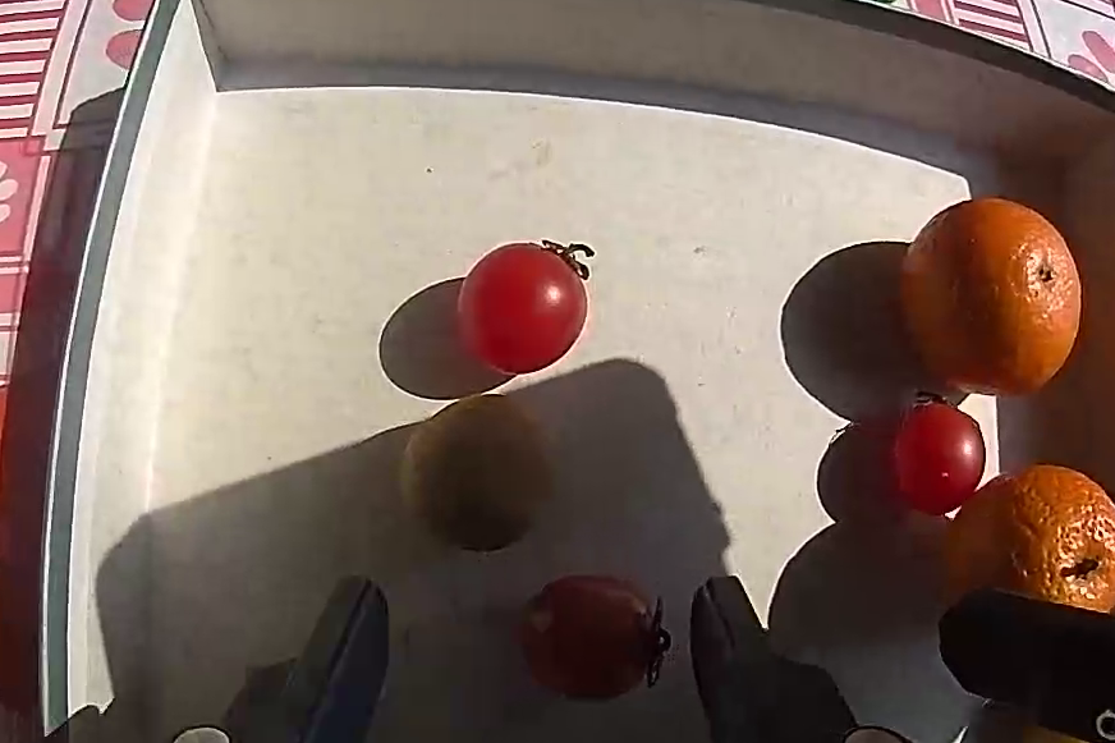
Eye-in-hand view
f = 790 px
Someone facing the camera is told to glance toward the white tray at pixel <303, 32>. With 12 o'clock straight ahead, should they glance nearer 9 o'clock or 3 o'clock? 3 o'clock.
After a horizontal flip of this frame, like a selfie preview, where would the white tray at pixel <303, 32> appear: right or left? Right.
